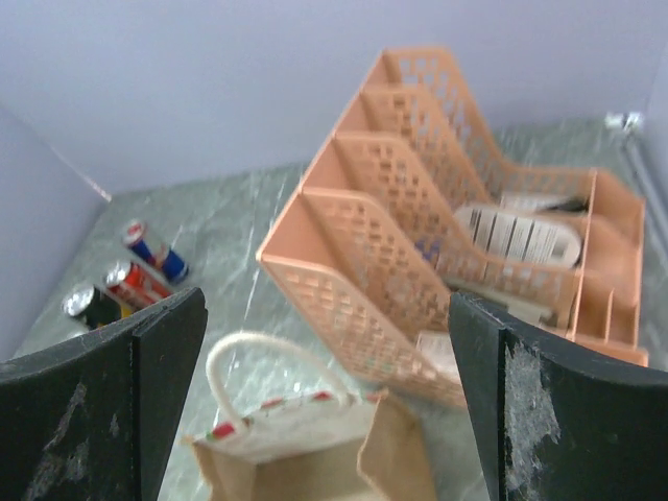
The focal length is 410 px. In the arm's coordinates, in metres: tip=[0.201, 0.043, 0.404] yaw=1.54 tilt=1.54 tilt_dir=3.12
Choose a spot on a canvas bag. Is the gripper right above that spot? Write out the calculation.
Canvas bag: pixel (339, 446)
Spot straight below the gripper: (452, 474)
Error right in the picture ≈ -0.125 m
Error up in the picture ≈ 0.033 m
Picture right, in the arm's axes = (cos(yaw), sin(yaw)) = (cos(1.54), sin(1.54)) = (0.031, 1.000)
Picture up, in the arm's axes = (-sin(yaw), cos(yaw)) = (-1.000, 0.031)
Move = error right × picture right + error up × picture up = -0.125 × (0.031, 1.000) + 0.033 × (-1.000, 0.031) = (-0.037, -0.124) m
Goal = tip + move = (0.201, 0.043) + (-0.037, -0.124) = (0.164, -0.081) m
Distance to move = √((-0.037)² + (-0.124)²) = 0.129 m
Lined up (within 0.02 m)? 0.129 ≥ 0.02, so no
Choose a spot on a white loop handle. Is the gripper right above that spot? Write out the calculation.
White loop handle: pixel (240, 338)
Spot straight below the gripper: (452, 474)
Error right in the picture ≈ -0.132 m
Error up in the picture ≈ 0.068 m
Picture right, in the arm's axes = (cos(yaw), sin(yaw)) = (cos(1.54), sin(1.54)) = (0.031, 1.000)
Picture up, in the arm's axes = (-sin(yaw), cos(yaw)) = (-1.000, 0.031)
Move = error right × picture right + error up × picture up = -0.132 × (0.031, 1.000) + 0.068 × (-1.000, 0.031) = (-0.072, -0.130) m
Goal = tip + move = (0.201, 0.043) + (-0.072, -0.130) = (0.129, -0.087) m
Distance to move = √((-0.072)² + (-0.130)²) = 0.149 m
Lined up (within 0.02 m)? 0.149 ≥ 0.02, so no
